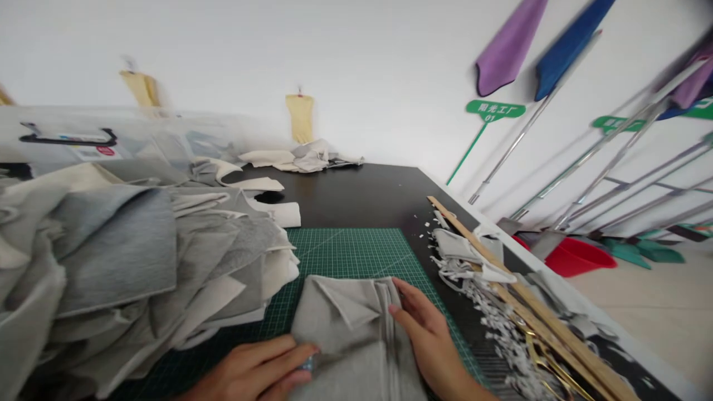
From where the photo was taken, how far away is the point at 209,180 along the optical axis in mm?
468

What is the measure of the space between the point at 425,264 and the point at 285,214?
0.387 metres

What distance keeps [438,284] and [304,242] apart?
1.013ft

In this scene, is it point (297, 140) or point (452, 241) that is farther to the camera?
point (297, 140)

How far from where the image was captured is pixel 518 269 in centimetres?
40.2

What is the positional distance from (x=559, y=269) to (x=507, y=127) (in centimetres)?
169.4

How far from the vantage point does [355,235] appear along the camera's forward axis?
447 millimetres

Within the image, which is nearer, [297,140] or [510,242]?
[510,242]

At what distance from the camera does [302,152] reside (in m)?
0.934

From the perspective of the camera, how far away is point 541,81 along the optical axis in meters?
0.753

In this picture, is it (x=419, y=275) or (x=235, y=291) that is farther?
(x=419, y=275)

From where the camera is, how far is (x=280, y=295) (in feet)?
0.951

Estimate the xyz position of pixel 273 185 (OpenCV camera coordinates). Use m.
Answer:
(-0.280, -0.065, 0.604)

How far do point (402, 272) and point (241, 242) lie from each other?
1.016ft

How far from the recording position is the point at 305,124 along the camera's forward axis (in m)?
0.919

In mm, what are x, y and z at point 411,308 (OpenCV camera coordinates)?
(93, 229, 271)

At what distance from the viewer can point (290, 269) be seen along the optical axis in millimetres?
297

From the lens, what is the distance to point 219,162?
527mm

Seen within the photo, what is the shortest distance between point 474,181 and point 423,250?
1.058 m

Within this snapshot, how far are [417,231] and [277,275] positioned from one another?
0.379 metres

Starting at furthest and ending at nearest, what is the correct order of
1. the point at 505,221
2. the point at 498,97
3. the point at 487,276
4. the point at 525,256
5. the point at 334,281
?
the point at 505,221 → the point at 498,97 → the point at 525,256 → the point at 487,276 → the point at 334,281

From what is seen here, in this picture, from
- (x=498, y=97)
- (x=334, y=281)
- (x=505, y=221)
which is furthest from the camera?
(x=505, y=221)

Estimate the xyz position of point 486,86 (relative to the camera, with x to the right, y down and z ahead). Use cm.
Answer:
(61.8, -69.2, 78.9)
